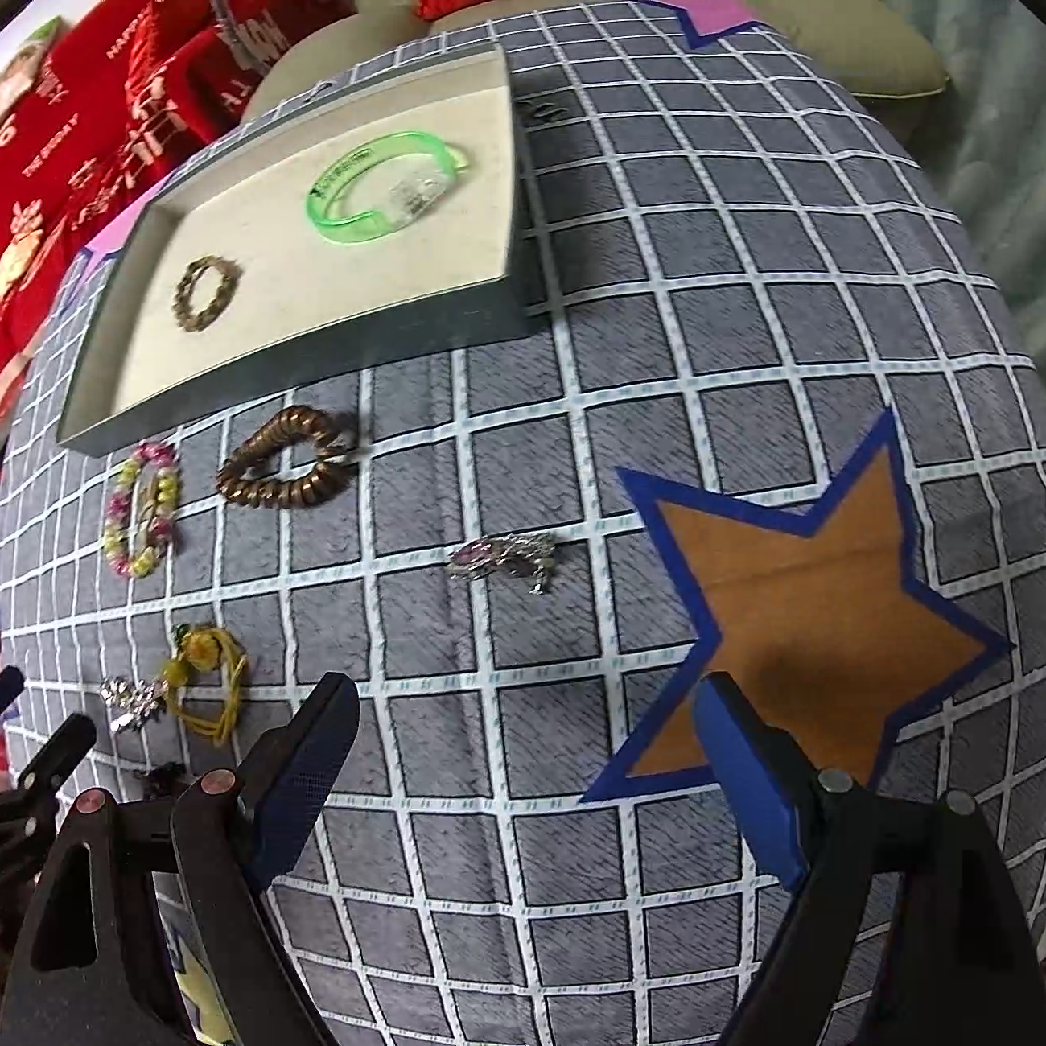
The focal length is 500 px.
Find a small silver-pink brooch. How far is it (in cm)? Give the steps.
Location: (504, 554)
Opposite edges: (461, 546), (555, 567)
Size in the image = √((555 - 461)² + (567 - 546)²) = 96 px
Actual size ≈ 3.2 cm
Depth = focal length × actual size / size in the image = 500 × 3.2 / 96 = 16.7 cm
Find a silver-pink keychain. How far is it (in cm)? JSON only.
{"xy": [133, 699], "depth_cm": 19.2}
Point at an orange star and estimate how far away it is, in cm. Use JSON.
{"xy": [804, 613], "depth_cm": 13.7}
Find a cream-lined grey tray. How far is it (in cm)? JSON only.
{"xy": [311, 354], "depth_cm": 16.6}
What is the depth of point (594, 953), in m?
0.133
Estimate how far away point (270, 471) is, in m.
0.187
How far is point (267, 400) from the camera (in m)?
0.193
